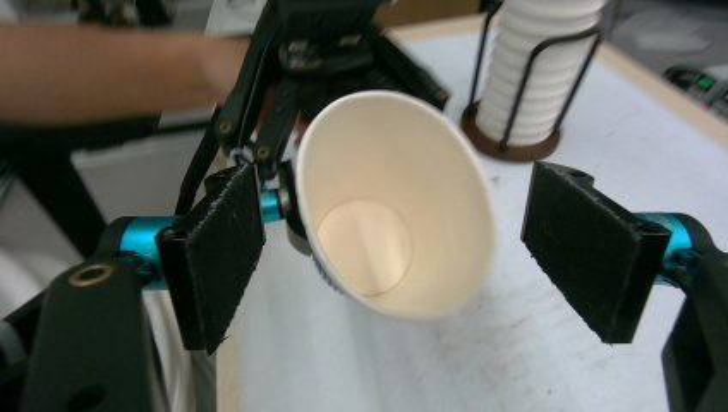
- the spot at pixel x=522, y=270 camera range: 0.30 m
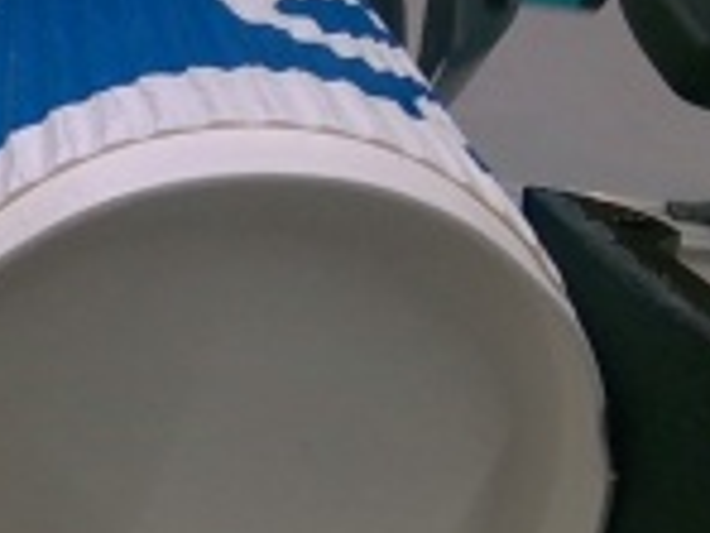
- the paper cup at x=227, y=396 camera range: 0.08 m
